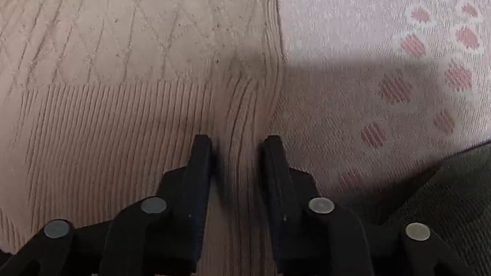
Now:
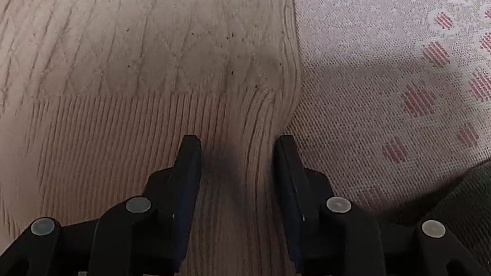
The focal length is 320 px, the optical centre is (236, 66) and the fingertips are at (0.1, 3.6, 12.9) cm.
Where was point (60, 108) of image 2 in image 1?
[49, 96]
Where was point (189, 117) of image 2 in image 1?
[175, 103]
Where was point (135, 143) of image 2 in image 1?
[122, 129]
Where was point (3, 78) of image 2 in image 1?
out of view
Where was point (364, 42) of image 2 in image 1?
[343, 33]
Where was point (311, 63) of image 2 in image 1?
[292, 52]
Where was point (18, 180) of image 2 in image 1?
[7, 170]
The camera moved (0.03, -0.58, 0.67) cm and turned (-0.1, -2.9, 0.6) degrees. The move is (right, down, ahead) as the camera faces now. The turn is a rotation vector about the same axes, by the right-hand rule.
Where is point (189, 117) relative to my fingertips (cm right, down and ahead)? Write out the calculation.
In image 1: (175, 103)
Lens distortion: too large to triangulate
Depth by eye ~ 13.9 cm
Right of the camera = (x - centre x) * depth / focal length = (189 - 236) * 13.9 / 320 = -2.0 cm
Down from the camera = (y - centre y) * depth / focal length = (117 - 66) * 13.9 / 320 = 2.2 cm
From the fingertips = (right, down, depth) - fingertips = (-2.0, 2.2, 13.9) - (0.1, 3.6, 12.9) = (-2.1, -1.4, 1.0) cm
Is that point where the fingertips would close? maybe
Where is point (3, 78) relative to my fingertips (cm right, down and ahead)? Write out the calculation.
In image 1: out of view, so can't triangulate
Depth by eye ~ 19.4 cm
Right of the camera ~ -17.5 cm
Down from the camera ~ 0.9 cm
From the fingertips = (right, down, depth) - fingertips = (-17.5, 0.9, 19.4) - (0.1, 3.6, 12.9) = (-17.6, -2.7, 6.5) cm
Is that point where the fingertips would close? no
